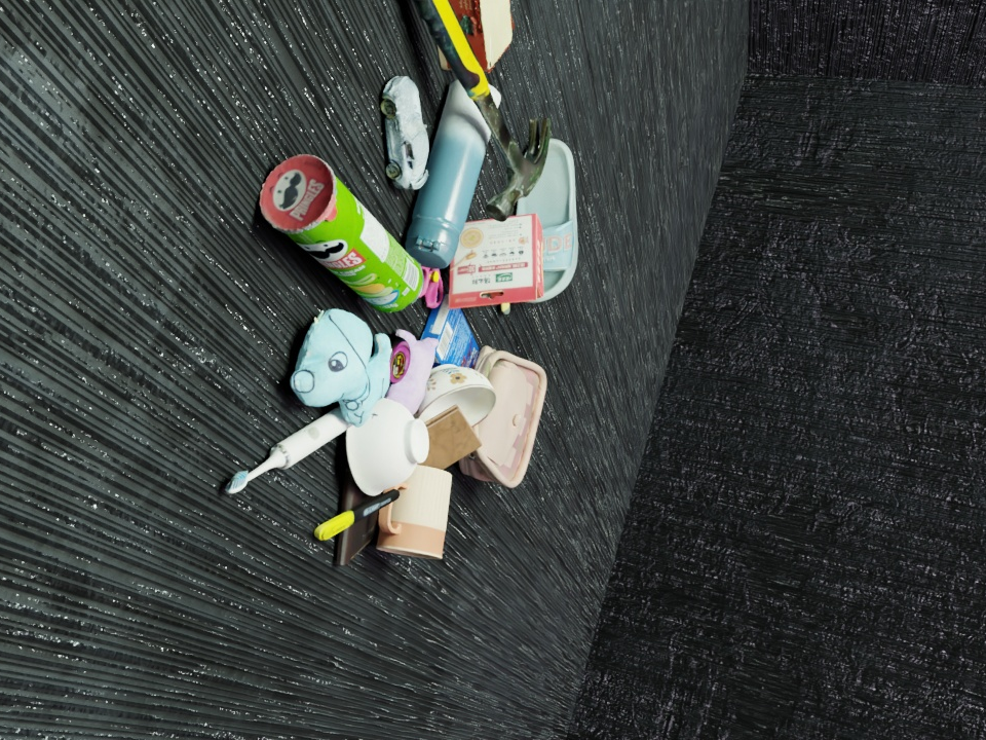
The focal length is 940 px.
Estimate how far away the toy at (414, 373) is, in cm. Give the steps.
Edges: (426, 338), (411, 413)
Physical span ≈ 9.3 cm
Apparent span = √((426 - 411)² + (413 - 338)²) = 76 px
Distance from the camera = focal length · physical span / apparent span = 940 · 9.3 / 76 = 115.0 cm
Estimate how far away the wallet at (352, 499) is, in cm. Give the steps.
Edges: (344, 464), (335, 565)
Physical span ≈ 12.0 cm
Apparent span = √((344 - 335)² + (565 - 464)²) = 101 px
Distance from the camera = focal length · physical span / apparent span = 940 · 12.0 / 101 = 111.7 cm
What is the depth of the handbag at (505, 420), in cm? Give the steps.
Edges: (515, 354), (485, 481)
Physical span ≈ 18.9 cm
Apparent span = √((515 - 485)² + (481 - 354)²) = 130 px
Distance from the camera = focal length · physical span / apparent span = 940 · 18.9 / 130 = 136.7 cm
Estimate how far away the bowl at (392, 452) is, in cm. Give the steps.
Edges: (355, 484), (424, 422)
Physical span ≈ 10.5 cm
Apparent span = √((424 - 355)² + (484 - 422)²) = 93 px
Distance from the camera = focal length · physical span / apparent span = 940 · 10.5 / 93 = 106.1 cm
